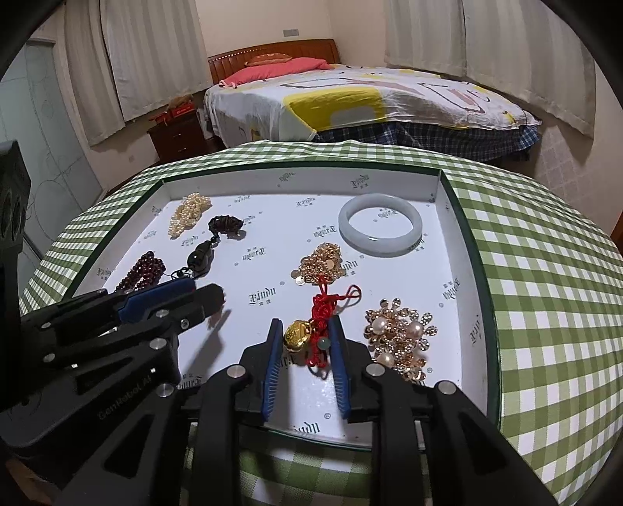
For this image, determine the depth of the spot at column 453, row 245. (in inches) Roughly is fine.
6 inches.

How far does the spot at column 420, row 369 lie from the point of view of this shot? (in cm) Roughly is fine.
10 centimetres.

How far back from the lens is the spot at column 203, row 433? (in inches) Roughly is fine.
2 inches.

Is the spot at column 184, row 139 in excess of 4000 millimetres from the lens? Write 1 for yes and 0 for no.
0

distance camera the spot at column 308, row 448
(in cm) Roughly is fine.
9 centimetres.

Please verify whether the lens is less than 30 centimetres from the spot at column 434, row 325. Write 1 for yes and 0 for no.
1

